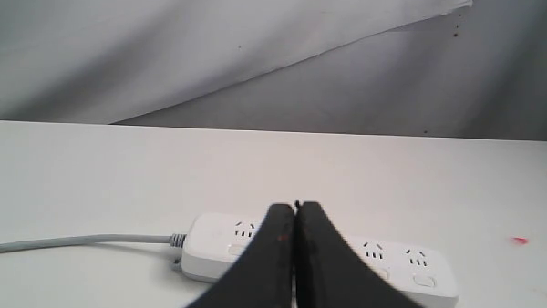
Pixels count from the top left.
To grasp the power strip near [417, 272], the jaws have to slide right.
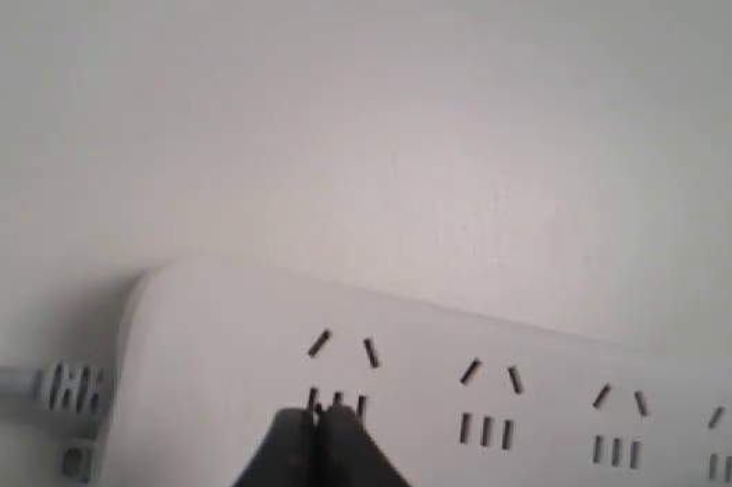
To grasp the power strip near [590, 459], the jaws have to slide right.
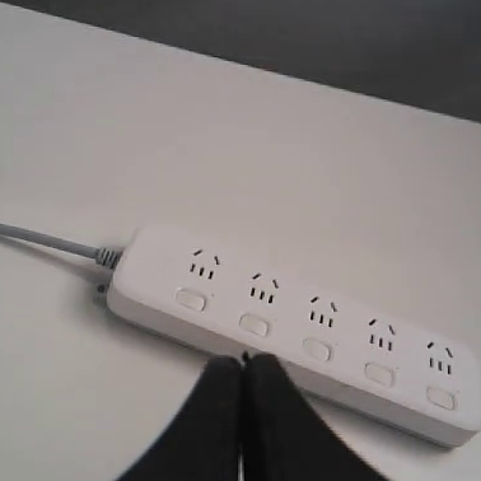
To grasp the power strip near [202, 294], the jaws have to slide left.
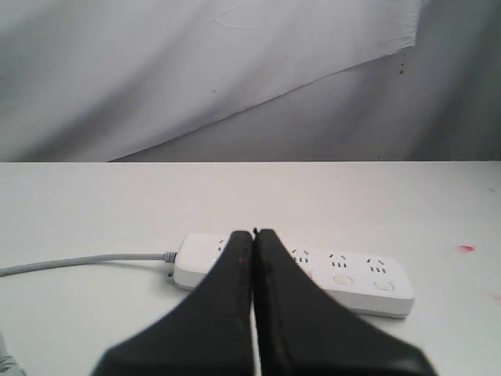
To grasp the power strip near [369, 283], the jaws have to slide right.
